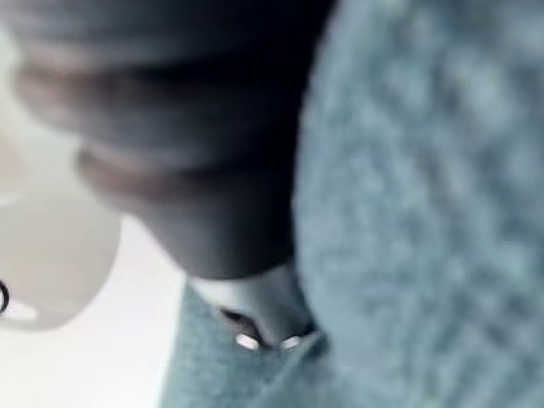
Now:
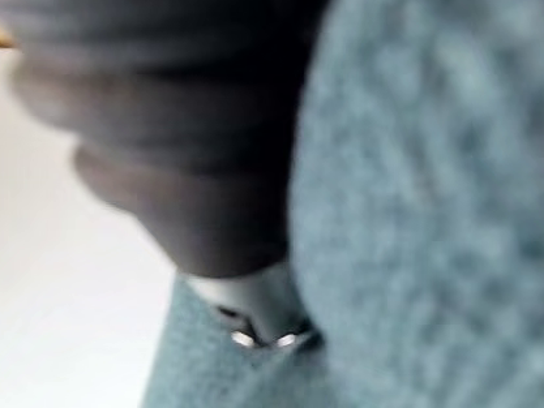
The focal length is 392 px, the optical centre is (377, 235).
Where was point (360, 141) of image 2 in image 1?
moved
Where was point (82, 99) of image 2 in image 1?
moved
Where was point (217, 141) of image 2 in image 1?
on the gripper
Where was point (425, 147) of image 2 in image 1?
moved
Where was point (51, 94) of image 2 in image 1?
on the gripper
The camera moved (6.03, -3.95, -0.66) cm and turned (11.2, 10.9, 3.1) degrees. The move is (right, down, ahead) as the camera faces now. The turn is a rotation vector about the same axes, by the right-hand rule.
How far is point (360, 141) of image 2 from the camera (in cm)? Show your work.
Same point in image 1: it moved, so can't triangulate
Estimated depth ≈ 6.6 cm
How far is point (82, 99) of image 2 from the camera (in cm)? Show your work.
Same point in image 1: it moved, so can't triangulate
Estimated depth ≈ 6.2 cm
